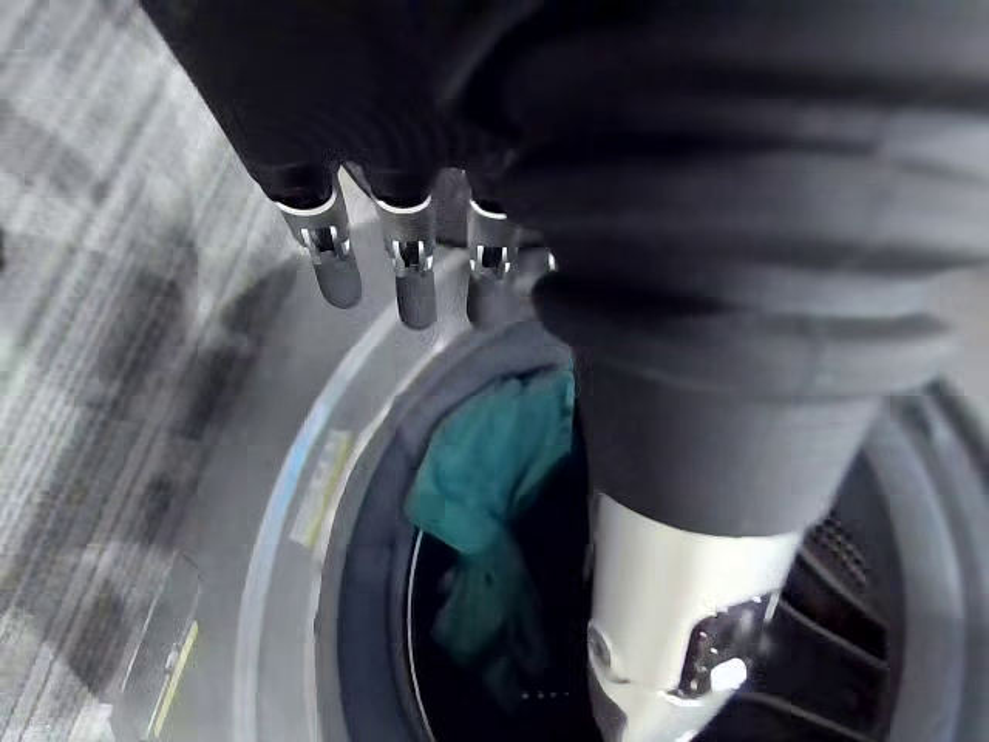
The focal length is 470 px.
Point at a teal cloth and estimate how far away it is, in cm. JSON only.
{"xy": [492, 452], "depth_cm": 33.1}
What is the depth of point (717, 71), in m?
0.04
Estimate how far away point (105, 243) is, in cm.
44.2
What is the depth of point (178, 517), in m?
0.49
